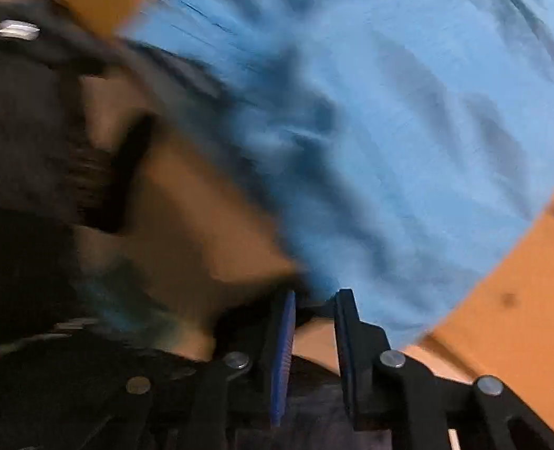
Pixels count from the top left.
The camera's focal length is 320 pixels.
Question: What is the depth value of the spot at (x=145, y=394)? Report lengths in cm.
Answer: 6.9cm

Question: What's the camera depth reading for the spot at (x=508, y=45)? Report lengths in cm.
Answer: 15.3cm

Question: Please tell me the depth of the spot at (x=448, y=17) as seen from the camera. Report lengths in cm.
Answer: 15.2cm

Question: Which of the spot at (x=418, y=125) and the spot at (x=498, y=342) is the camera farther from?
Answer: the spot at (x=498, y=342)

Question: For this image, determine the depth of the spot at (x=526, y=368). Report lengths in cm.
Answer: 17.5cm

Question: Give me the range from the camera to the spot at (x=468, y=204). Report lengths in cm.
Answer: 15.3cm

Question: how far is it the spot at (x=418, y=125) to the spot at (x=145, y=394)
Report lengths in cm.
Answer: 16.4cm

